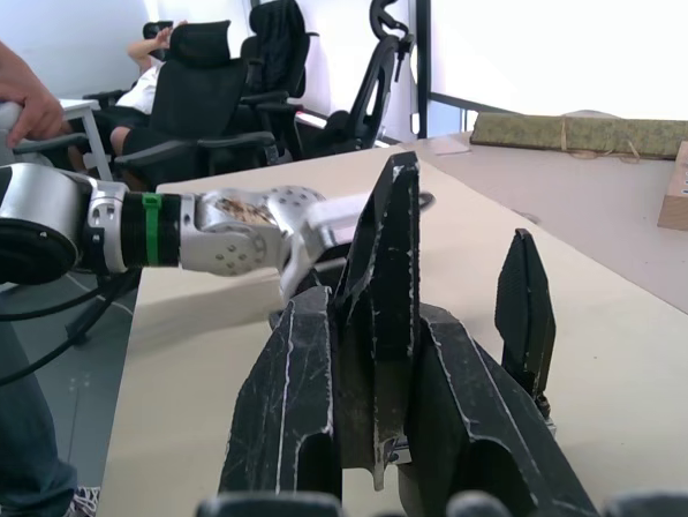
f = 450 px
Estimate how far from the lens the spot at 98,270 is. Round it. Don't use digits. thirty-one centimetres
Give me the range from the camera to the spot at 32,214. Round it. Don't use digits. twenty-seven centimetres
Quick one: depth of the spot at 17,440? Round it. Don't use digits. seventy-six centimetres
Checking: how far is the spot at 237,193 from my camera right now? Round it. Don't use digits. thirty-four centimetres
